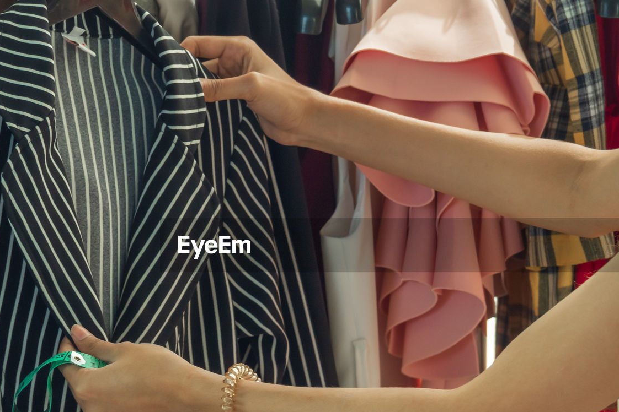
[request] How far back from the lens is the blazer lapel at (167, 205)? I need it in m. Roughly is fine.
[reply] 0.80 m, roughly.
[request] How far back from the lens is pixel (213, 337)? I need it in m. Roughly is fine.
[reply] 0.82 m, roughly.
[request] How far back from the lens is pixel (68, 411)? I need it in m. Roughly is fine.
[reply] 0.76 m, roughly.
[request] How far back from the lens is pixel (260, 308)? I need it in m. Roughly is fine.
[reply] 0.82 m, roughly.
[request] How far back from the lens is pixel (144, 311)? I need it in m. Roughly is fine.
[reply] 0.77 m, roughly.
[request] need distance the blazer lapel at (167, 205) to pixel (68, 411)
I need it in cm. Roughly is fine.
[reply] Close to 18 cm.
